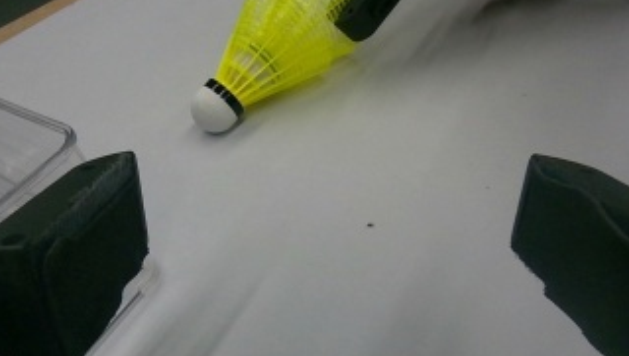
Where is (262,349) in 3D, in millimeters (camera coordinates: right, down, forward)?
(-20, 64, 156)

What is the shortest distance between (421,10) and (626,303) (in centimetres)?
29.3

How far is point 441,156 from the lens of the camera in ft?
0.701

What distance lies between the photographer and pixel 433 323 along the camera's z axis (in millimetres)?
155

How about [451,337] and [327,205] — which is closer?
[451,337]

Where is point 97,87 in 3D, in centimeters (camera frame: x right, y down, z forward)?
(-15.7, -6.5, 30.3)

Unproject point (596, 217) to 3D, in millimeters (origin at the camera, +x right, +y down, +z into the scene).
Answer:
(46, 6, 70)

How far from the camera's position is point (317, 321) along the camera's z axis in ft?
0.527

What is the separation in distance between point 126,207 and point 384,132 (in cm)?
16.7

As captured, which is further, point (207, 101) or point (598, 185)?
point (207, 101)

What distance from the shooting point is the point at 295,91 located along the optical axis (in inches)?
10.55

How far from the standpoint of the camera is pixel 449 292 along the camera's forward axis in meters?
0.163

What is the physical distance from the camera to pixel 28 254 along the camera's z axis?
0.060m

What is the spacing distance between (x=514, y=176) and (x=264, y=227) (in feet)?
0.384

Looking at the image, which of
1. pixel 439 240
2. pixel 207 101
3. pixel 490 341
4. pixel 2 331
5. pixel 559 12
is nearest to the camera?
pixel 2 331

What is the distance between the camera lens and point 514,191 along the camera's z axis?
0.193 m

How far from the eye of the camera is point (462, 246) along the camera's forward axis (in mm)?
176

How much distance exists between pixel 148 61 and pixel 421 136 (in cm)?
21.5

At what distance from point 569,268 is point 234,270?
13.4 cm

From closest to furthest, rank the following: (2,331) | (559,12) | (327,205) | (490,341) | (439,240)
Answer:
1. (2,331)
2. (490,341)
3. (439,240)
4. (327,205)
5. (559,12)

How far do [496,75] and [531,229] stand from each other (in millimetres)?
193

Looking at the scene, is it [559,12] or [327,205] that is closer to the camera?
[327,205]

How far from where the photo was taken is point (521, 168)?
20.2 cm
